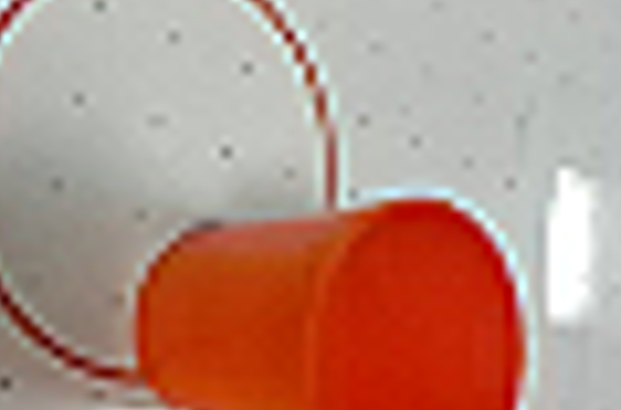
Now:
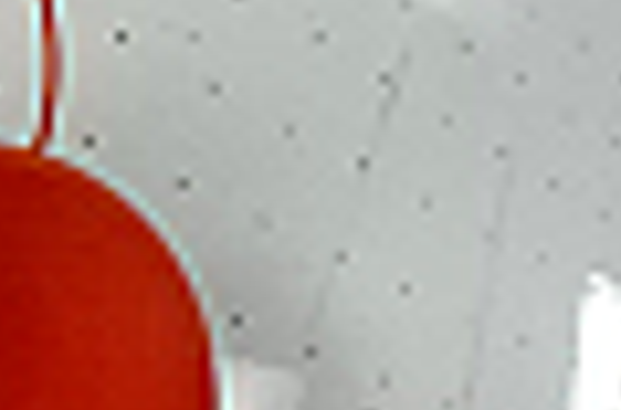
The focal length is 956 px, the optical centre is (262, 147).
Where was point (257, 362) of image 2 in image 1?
hidden
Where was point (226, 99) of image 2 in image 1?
[426, 151]
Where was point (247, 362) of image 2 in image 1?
hidden
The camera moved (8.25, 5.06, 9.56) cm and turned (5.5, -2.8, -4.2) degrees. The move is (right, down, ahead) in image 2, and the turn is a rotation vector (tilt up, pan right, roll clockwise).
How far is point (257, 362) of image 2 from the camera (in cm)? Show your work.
Match in image 1: hidden, so can't triangulate
Estimated depth ≈ 23.6 cm
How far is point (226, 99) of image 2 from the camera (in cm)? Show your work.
Match in image 1: (426, 151)
Lens distortion: small
With the camera's turn undone = (426, 151) rotated by (-5.5, 2.8, 4.2) degrees = (471, 257)
Parallax in x = 471 - 226 = 245 px
Pixels from centre = 471 - 262 = 209 px
Depth = (focal length · move right - pixels from centre · move ahead) / parallax = (956 · 8.25 - 209 · 9.56) / 245 = (7887 - 1998.04) / 245 = 5888.96 / 245 = 24.0 cm
